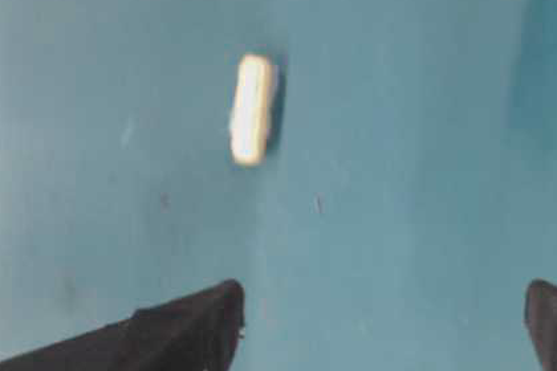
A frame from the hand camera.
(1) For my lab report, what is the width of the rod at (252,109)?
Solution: Close to 1.1 cm.
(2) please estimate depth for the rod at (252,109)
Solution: Maybe 22.1 cm.
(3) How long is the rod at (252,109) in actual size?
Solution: It's about 2.8 cm long.
